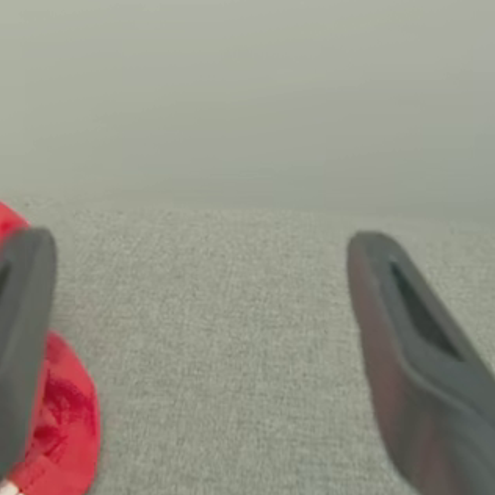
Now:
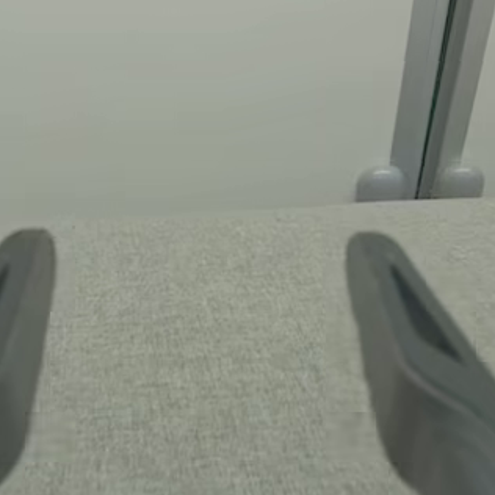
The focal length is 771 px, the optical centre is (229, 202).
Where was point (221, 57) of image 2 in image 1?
out of view
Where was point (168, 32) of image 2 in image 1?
[478, 76]
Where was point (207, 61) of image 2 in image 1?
out of view
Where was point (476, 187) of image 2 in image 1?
out of view
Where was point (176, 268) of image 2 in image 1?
out of view
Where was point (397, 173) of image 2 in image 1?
out of view
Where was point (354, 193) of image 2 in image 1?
out of view
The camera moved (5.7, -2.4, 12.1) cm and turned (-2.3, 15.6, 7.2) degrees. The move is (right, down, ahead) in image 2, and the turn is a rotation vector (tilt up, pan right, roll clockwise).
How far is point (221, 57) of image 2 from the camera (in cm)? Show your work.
In image 1: out of view, so can't triangulate
Depth by eye ≈ 58.0 cm
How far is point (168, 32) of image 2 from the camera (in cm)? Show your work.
In image 1: (478, 76)
Lens distortion: small
With the camera's turn undone = (478, 76) rotated by (2.3, -15.6, -7.2) degrees = (243, 34)
Parallax in x = 243 - 168 = 75 px
Pixels from centre = 243 - 229 = 14 px
Depth = (focal length * move right - pixels from centre * move ahead) / parallax = (771 * 5.7 - 14 * 12.1) / 75 = (4394.7 - 169.4) / 75 = 4225.3 / 75 = 56.3 cm
